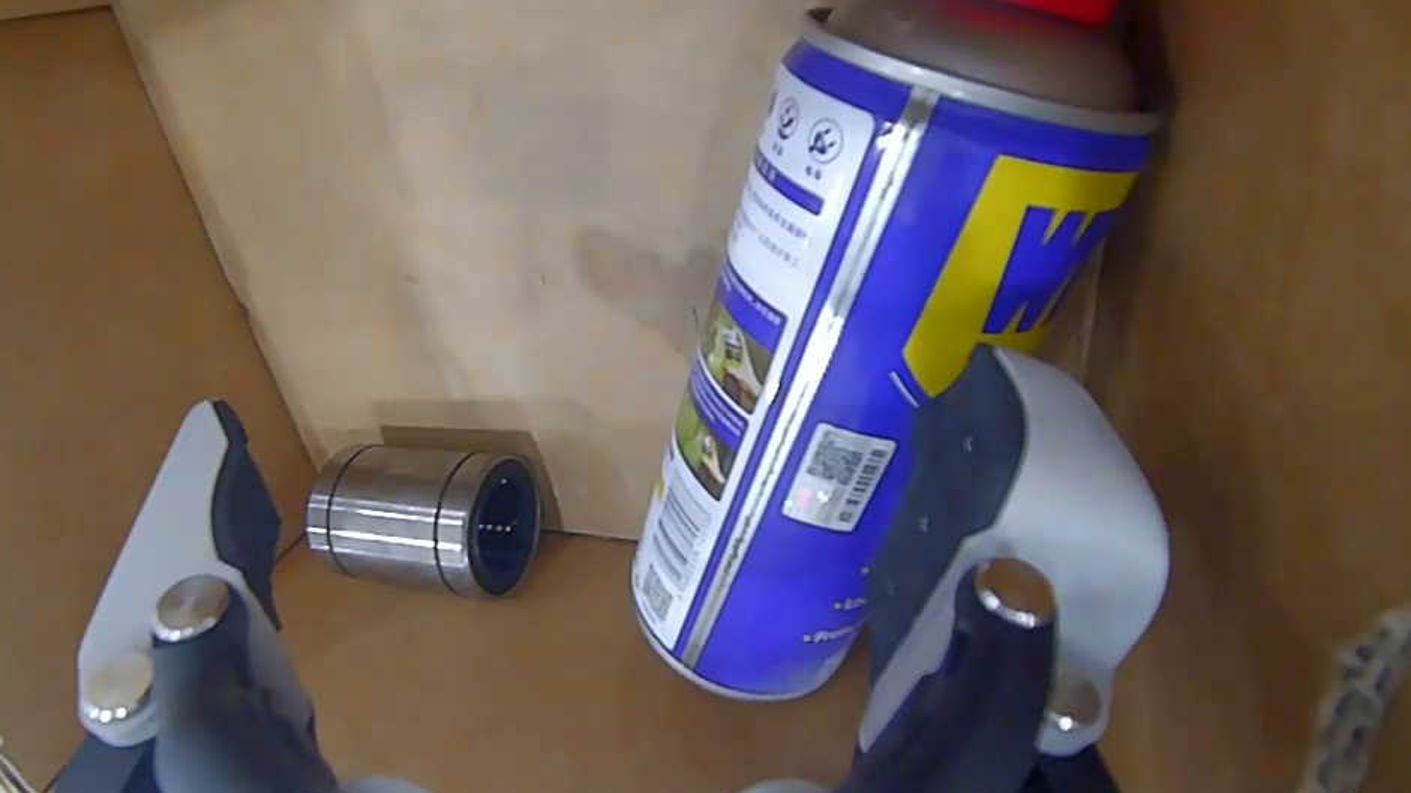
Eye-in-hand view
Operator: What gripper opening do I need for the steel cylinder? Use a full sentence.
Robot: A grasp on the steel cylinder requires a jaw opening of about 1.9 inches.
Operator: How much distance separates the camera from the steel cylinder? Use a full sentence.
Robot: The steel cylinder lies at roughly 9.6 inches from the camera.
Operator: Figure out the length of the steel cylinder. Use a full sentence.
Robot: Taking its longest dimension, the steel cylinder measures about 3.4 inches.
Operator: I want to know how far the spray can is from the camera. Use a full sentence.
Robot: Along the camera's viewing axis, the spray can is 4.8 inches out.
